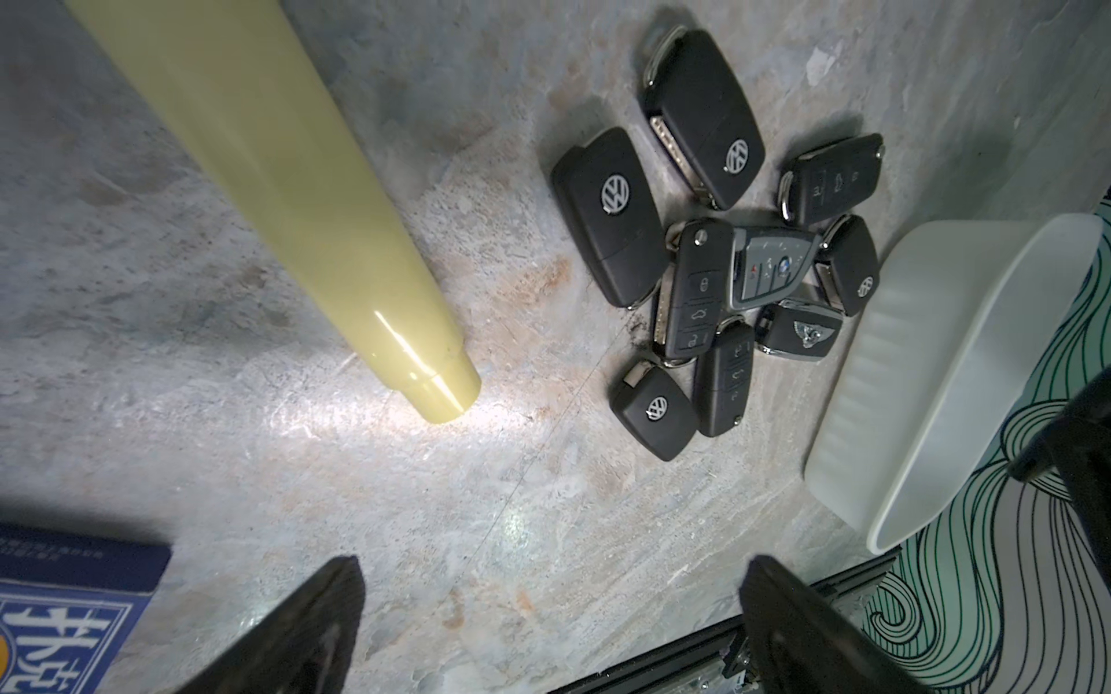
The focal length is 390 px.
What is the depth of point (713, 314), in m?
0.189
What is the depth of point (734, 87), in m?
0.150
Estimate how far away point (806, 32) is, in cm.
17.5
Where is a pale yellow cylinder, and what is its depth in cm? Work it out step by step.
Pixel: (269, 181)
Edge pixels: (247, 220), (351, 133)
Size in pixels = √((351 - 247)² + (220 - 133)²) = 136 px
Real size ≈ 3.1 cm
Distance from the camera = focal length × real size / size in pixels = 390 × 3.1 / 136 = 8.9 cm
